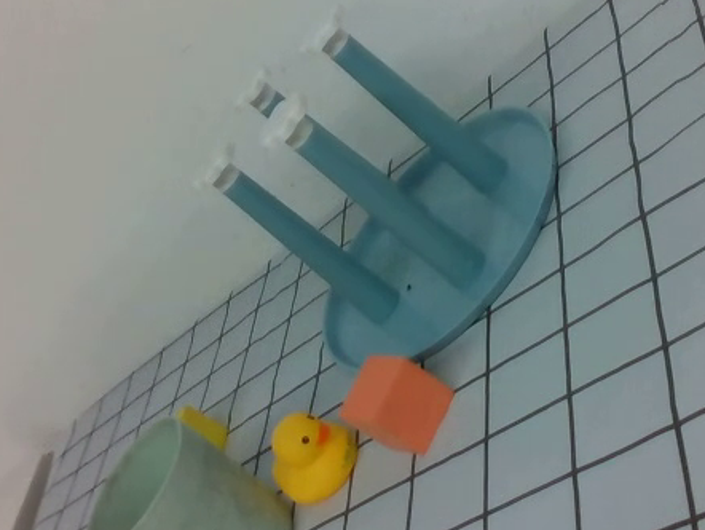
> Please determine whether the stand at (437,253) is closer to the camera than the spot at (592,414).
Nope
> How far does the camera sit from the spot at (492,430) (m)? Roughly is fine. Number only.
0.39
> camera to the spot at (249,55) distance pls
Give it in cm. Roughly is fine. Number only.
58
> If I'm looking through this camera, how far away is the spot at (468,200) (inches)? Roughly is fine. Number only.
20
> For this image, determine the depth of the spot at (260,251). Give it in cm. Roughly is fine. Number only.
67
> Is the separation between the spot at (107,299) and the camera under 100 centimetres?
Yep
